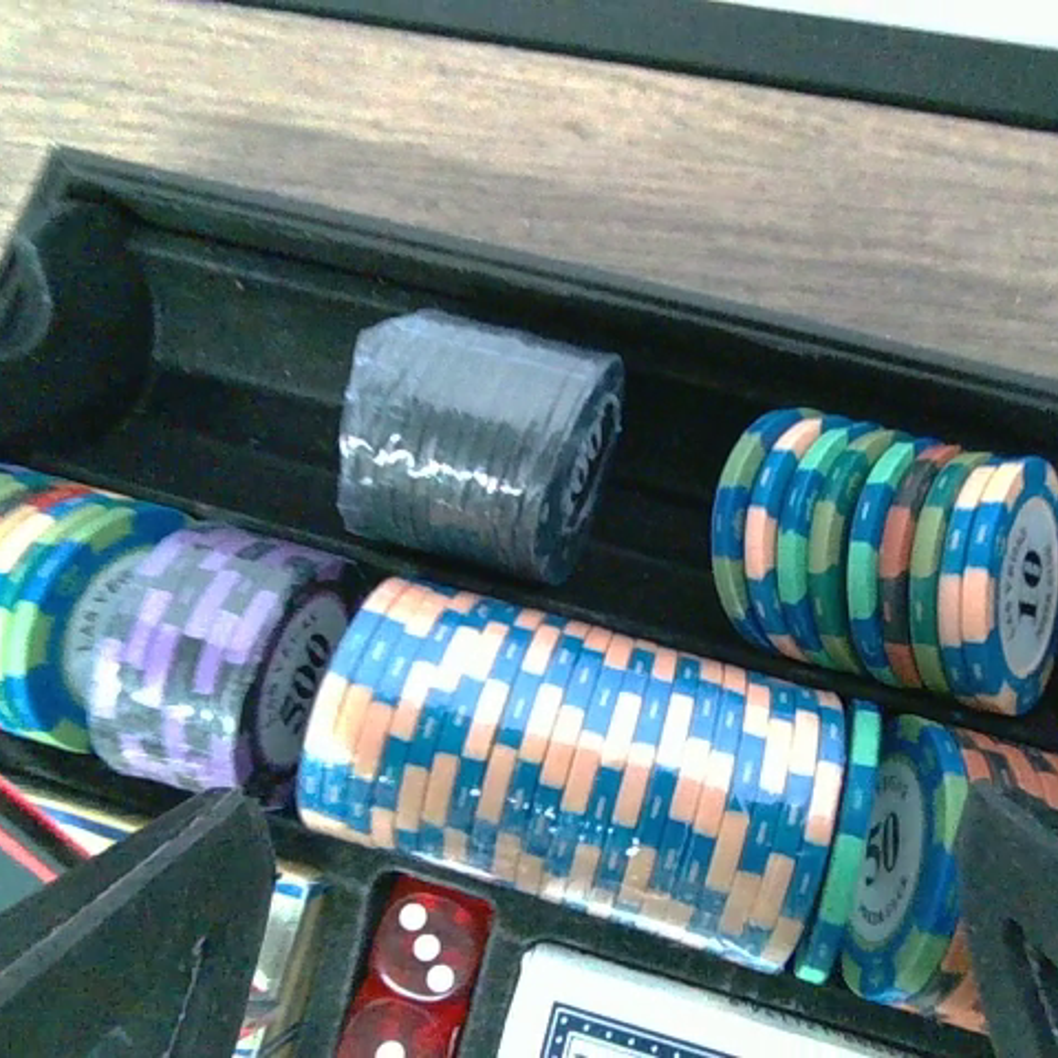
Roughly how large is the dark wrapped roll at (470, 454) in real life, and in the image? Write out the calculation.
Actual span: about 3.6 cm
Opposite edges: (446, 555), (502, 329)
Span in pixels = sqrt((502 - 446)^2 + (555 - 329)^2) = 233 px
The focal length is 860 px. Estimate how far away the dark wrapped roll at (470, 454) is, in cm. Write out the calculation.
Depth = focal length * actual span / span in pixels = 860 * 3.6 / 233 = 13.3 cm
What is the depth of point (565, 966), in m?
0.122
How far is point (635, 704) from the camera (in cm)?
11.5
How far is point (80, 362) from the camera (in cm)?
15.2
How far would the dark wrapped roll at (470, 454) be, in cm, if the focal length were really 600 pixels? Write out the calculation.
Depth = focal length * actual span / span in pixels = 600 * 3.6 / 233 = 9.3 cm
